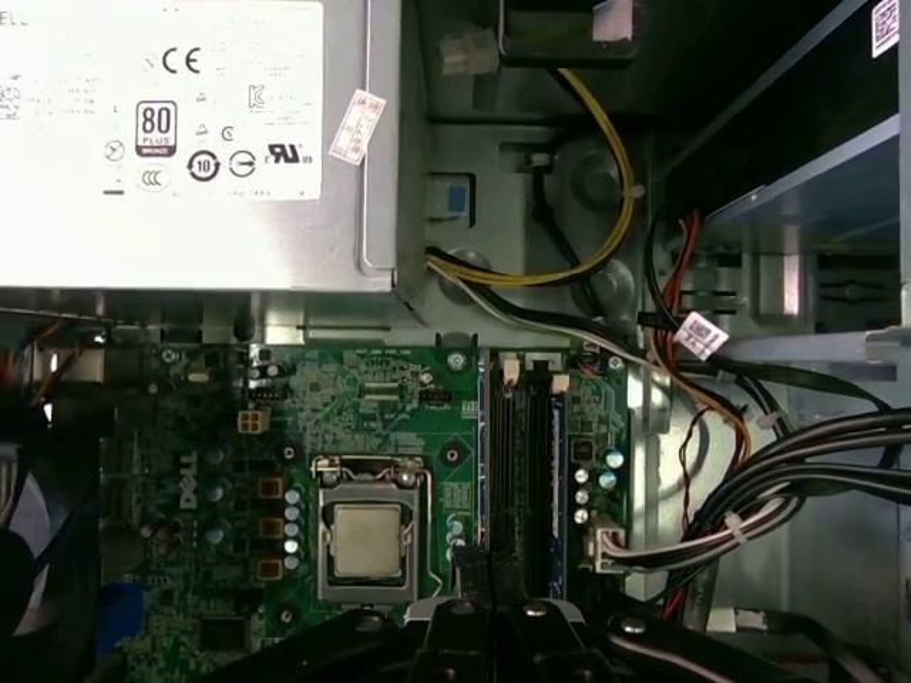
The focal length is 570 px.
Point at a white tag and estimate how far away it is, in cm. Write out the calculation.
Position in the image: (362, 117)
Opposite edges: (343, 160), (371, 96)
Apparent size = √((371 − 343)² + (160 − 96)²) = 70 px
Real size ≈ 1.5 cm
Distance from the camera = focal length × real size / apparent size = 570 × 1.5 / 70 = 12.2 cm
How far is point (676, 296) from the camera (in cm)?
22.2
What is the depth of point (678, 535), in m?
0.267
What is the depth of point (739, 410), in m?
0.243
